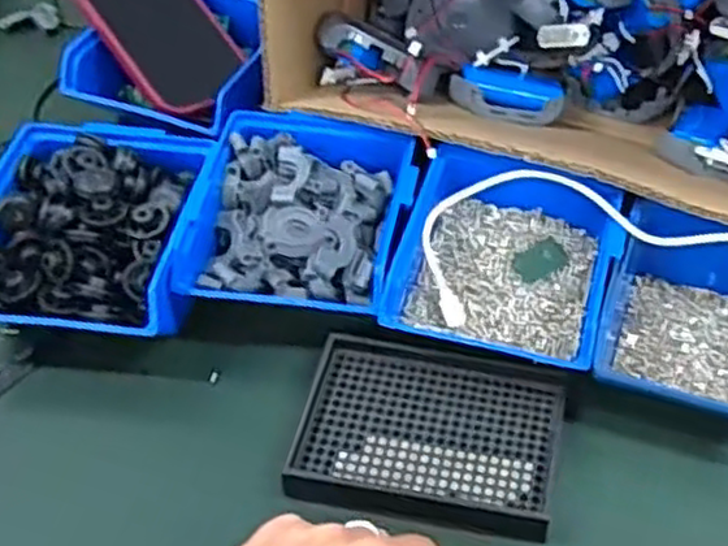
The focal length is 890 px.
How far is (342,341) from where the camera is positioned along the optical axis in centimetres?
51.3

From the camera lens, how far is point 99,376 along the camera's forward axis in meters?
0.538

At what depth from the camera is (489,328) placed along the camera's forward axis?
1.656ft

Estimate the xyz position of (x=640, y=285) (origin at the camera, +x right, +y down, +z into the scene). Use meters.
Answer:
(0.173, 0.008, 0.537)

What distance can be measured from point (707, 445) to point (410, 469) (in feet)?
0.543

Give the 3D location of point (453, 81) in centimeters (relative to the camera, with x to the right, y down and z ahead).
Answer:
(6.1, -12.7, 58.5)

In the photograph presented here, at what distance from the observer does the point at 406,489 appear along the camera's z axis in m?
0.456

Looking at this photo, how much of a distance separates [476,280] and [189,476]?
0.201 meters

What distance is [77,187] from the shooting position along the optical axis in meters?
0.521

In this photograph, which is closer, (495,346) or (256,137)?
(495,346)

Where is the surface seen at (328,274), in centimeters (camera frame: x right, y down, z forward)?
(-1.7, 0.1, 52.1)

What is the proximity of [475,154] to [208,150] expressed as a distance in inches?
6.31

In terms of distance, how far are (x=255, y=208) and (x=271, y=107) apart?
2.69 inches

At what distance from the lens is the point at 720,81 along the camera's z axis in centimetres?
56.7

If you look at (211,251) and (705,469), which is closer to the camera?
(705,469)

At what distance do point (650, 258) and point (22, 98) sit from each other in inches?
19.33

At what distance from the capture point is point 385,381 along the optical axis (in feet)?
1.651

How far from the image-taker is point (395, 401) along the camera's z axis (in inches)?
19.45

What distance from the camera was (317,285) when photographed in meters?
0.532

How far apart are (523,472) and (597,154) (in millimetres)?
204

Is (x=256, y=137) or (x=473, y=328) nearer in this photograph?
(x=473, y=328)
